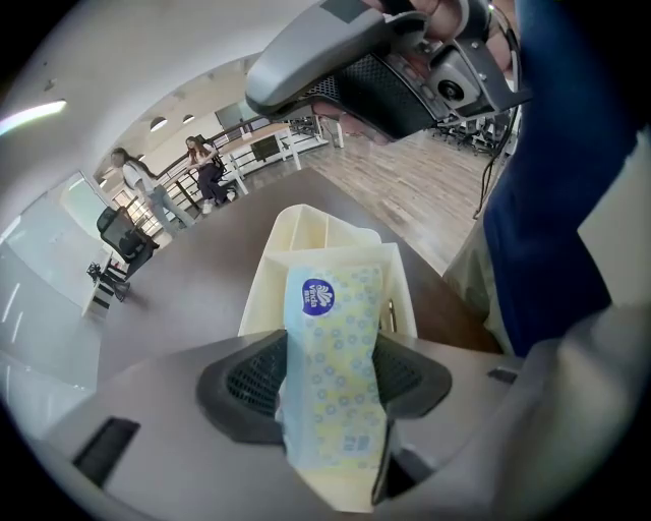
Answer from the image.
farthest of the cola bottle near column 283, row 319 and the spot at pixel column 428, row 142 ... not in the image
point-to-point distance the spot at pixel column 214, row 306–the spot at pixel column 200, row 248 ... 21.5 centimetres
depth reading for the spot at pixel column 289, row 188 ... 42.7 centimetres
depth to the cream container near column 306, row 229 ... 17.4 centimetres
